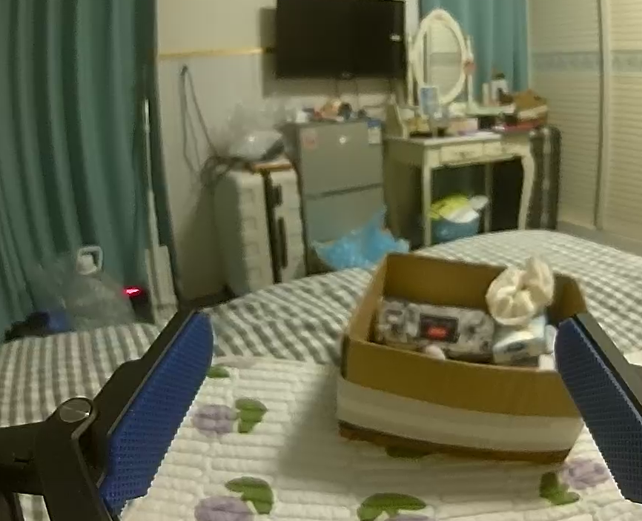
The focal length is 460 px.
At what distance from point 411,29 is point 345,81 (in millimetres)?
495

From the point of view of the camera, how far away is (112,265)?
1.993 metres

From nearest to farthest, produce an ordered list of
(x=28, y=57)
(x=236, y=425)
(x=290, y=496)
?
(x=290, y=496), (x=236, y=425), (x=28, y=57)

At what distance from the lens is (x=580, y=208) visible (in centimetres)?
239.0

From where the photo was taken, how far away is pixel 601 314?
525mm

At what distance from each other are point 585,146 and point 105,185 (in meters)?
2.540

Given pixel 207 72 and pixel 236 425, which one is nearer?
pixel 236 425

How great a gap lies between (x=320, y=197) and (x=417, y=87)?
87.6 centimetres

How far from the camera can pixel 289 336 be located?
20.04 inches

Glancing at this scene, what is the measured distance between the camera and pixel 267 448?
372mm

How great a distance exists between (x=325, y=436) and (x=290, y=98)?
1.890m

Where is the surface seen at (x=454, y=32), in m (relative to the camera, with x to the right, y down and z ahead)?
(0.707, -1.226, 2.186)

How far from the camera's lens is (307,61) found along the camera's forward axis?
1.967m

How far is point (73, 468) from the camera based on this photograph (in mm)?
69

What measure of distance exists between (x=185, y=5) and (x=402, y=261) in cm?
180.3

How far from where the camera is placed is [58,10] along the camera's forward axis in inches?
60.22

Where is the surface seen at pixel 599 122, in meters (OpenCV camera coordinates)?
(1.541, -0.732, 2.120)

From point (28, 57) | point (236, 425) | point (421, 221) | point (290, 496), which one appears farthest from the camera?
point (421, 221)

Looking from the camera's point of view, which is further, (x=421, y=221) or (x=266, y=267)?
(x=421, y=221)

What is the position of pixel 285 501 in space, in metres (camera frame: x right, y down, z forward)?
(-0.033, 0.190, 0.324)

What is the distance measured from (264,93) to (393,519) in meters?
1.956

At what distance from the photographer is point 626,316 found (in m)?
0.507

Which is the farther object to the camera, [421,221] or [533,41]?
[533,41]
